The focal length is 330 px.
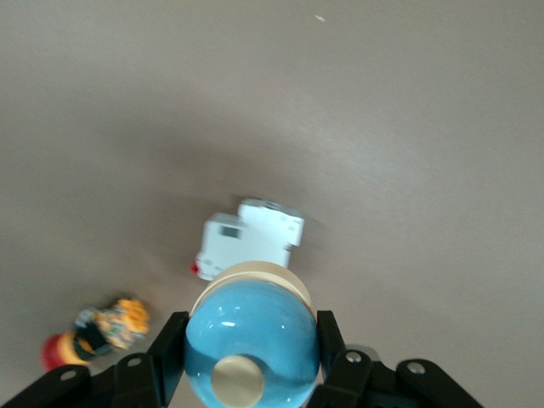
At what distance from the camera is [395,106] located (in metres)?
0.252

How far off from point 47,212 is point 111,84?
118 mm

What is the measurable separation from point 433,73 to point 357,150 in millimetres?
80

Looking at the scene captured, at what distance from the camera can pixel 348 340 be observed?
0.935 feet

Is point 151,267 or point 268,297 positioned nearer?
point 268,297

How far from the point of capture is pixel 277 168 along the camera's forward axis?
262mm

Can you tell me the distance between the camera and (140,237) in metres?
0.272

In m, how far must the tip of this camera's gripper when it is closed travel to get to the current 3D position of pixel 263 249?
0.079

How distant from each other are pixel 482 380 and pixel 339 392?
282 millimetres

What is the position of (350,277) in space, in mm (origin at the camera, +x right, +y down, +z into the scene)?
(64, 61, 276)

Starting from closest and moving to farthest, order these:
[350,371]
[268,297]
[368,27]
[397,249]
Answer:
[350,371] → [268,297] → [368,27] → [397,249]

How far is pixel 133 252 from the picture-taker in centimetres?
27.4

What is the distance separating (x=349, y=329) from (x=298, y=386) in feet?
0.570

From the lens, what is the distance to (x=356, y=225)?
0.882 feet

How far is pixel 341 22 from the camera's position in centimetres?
24.3

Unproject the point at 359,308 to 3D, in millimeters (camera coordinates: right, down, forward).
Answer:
(73, 88, 280)

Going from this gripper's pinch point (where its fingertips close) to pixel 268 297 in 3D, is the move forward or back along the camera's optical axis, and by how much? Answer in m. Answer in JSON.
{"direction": "back", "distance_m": 0.034}

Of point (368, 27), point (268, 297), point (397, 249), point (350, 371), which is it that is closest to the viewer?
point (350, 371)

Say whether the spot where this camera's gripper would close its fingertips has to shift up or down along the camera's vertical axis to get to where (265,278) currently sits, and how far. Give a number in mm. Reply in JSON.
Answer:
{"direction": "up", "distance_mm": 28}

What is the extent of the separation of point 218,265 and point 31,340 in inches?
7.80

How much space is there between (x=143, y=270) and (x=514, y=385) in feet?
1.118

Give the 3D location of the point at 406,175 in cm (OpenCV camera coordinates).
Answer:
(10.6, -2.4, 26.1)

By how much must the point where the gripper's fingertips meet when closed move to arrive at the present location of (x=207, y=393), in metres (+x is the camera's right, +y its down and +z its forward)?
(-0.014, 0.012, -0.039)

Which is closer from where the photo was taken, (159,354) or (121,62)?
(159,354)

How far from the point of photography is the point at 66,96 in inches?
10.00

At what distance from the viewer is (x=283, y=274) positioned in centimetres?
15.0

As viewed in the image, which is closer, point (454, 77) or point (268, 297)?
point (268, 297)
